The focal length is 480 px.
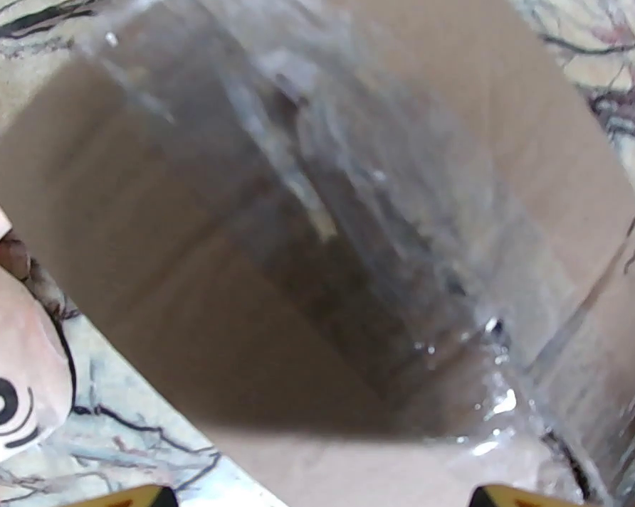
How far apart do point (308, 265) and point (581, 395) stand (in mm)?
85

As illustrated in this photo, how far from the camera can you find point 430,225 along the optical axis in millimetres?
98

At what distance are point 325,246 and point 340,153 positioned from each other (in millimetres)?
19

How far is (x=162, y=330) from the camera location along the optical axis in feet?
0.32

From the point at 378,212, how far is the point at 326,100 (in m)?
0.03

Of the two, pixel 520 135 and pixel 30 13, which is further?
pixel 30 13

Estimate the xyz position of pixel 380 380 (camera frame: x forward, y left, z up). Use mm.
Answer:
(104, -14, -28)

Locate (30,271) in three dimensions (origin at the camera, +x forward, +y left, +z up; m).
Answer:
(0.234, 0.163, -0.009)

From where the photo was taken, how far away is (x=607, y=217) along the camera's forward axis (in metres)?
0.11

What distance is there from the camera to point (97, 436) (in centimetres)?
24.2

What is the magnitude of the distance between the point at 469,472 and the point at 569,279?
0.188 ft

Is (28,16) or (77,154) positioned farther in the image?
(28,16)

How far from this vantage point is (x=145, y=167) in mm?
91

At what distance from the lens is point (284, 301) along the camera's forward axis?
0.10 m

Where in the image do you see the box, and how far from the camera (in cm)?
[409,140], 9.7 cm

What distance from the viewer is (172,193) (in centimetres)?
9.3

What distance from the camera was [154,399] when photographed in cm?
25.2

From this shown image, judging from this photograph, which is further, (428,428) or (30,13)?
(30,13)
